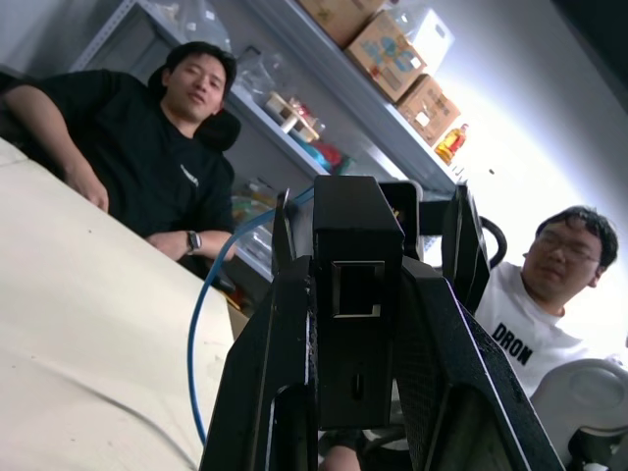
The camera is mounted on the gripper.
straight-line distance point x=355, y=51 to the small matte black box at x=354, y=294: 1.49 meters
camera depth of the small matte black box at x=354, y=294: 0.09 meters
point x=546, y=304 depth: 0.93 meters
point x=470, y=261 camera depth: 0.14 meters
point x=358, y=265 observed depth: 0.09 meters
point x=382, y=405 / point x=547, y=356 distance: 1.01 meters
